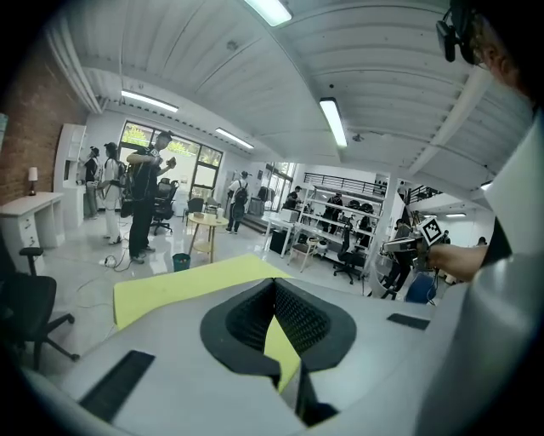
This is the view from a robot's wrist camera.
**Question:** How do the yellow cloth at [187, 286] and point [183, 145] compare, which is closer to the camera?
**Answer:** The yellow cloth at [187, 286]

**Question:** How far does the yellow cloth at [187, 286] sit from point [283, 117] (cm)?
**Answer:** 378cm

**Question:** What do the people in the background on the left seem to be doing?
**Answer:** Standing around, one handling something

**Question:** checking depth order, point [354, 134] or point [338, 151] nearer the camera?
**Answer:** Point [354, 134]

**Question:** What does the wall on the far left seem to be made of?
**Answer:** It seems to be made of reddish-brown brick.

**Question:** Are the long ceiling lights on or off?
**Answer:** On

